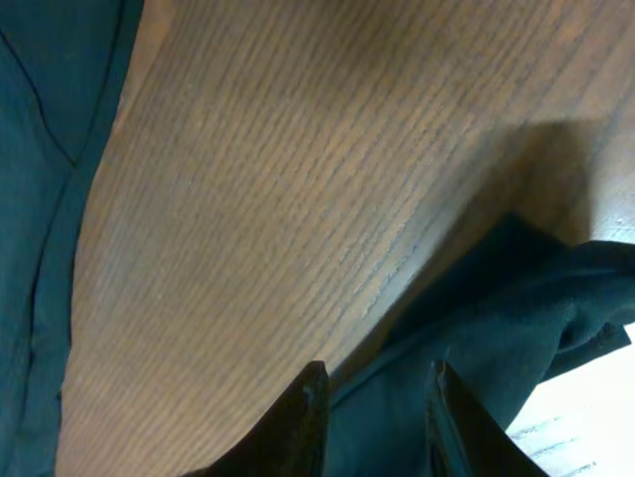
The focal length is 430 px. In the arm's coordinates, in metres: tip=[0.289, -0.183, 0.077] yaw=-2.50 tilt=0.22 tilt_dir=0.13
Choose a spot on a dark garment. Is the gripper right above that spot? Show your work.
Dark garment: at (45, 48)
Going straight down, the gripper lands at: (421, 253)
Error right in the image ≈ -0.161 m
Error up in the image ≈ 0.082 m
Image right, in the arm's axes = (cos(yaw), sin(yaw)) = (cos(-2.50), sin(-2.50)) = (-0.801, -0.598)
Image up, in the arm's axes = (-sin(yaw), cos(yaw)) = (0.598, -0.801)
Move = error right × image right + error up × image up = -0.161 × (-0.801, -0.598) + 0.082 × (0.598, -0.801) = (0.178, 0.031) m
New position = tip + move = (0.289, -0.183) + (0.178, 0.031) = (0.467, -0.152) m
Distance to move = √(0.178² + 0.031²) = 0.181 m
Lined up (within 0.02 m)? 0.181 ≥ 0.02, so no
